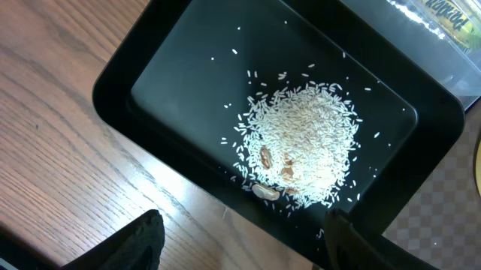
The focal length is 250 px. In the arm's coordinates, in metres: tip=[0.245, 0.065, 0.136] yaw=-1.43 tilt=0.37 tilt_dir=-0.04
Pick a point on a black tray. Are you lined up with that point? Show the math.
Black tray: at (164, 89)
Going straight down, the gripper lands at: (230, 156)
Gap right in the image ≈ -0.063 m
Gap up in the image ≈ 0.063 m
Image right, in the arm's axes = (cos(yaw), sin(yaw)) = (cos(-1.43), sin(-1.43)) = (0.140, -0.990)
Image up, in the arm's axes = (-sin(yaw), cos(yaw)) = (0.990, 0.140)
Move = gap right × image right + gap up × image up = -0.063 × (0.140, -0.990) + 0.063 × (0.990, 0.140) = (0.054, 0.071) m
New position = tip + move = (0.245, 0.065) + (0.054, 0.071) = (0.299, 0.136) m
Distance to move = √(0.054² + 0.071²) = 0.089 m
Lined up (within 0.02 m)? 0.089 ≥ 0.02, so no
